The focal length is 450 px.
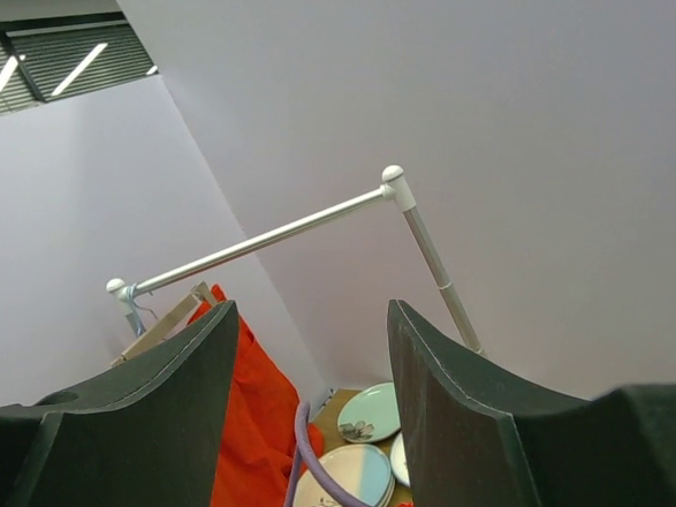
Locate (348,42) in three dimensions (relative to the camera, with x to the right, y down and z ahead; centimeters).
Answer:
(1.8, -36.7, 78.0)

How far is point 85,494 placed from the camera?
0.197ft

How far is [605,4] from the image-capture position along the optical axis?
57.4 cm

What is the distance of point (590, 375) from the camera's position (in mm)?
832

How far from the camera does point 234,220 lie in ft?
3.76

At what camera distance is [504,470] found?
5.6 cm

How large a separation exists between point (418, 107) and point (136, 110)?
62.9 centimetres

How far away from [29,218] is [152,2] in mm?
535

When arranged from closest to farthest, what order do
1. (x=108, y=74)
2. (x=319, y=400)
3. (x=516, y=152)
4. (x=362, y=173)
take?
(x=516, y=152)
(x=362, y=173)
(x=319, y=400)
(x=108, y=74)

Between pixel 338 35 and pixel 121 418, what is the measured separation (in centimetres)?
82.5

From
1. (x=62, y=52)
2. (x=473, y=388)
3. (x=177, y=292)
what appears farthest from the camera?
(x=62, y=52)

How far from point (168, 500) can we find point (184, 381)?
2.2cm

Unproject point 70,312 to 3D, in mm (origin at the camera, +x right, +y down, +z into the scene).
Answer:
(-496, 110, 824)

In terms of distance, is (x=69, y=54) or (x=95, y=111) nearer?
(x=95, y=111)

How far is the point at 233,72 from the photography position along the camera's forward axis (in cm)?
94.0

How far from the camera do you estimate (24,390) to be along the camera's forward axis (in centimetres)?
74.8

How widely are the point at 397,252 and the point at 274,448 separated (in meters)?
0.48

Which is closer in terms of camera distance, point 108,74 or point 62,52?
point 62,52

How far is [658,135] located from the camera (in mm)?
610

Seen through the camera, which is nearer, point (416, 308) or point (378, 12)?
point (378, 12)

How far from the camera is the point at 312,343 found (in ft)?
4.08

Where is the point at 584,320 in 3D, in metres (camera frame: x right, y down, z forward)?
(0.429, 0.117, 0.791)

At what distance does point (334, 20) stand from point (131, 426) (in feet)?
2.70
